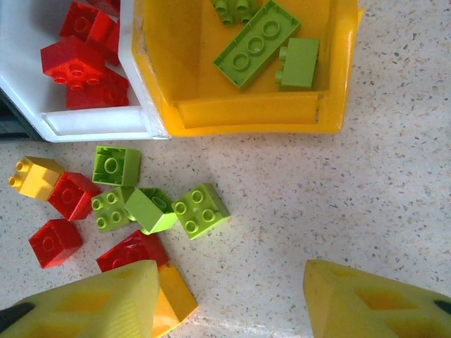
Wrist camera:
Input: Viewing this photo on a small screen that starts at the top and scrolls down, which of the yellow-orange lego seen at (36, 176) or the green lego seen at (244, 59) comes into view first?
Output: the green lego
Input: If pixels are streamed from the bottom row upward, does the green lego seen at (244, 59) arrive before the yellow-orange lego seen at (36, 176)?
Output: no
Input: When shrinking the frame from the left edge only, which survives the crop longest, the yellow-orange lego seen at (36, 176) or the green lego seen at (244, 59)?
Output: the green lego
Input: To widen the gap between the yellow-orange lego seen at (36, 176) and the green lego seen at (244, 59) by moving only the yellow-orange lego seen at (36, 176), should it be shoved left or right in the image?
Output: left
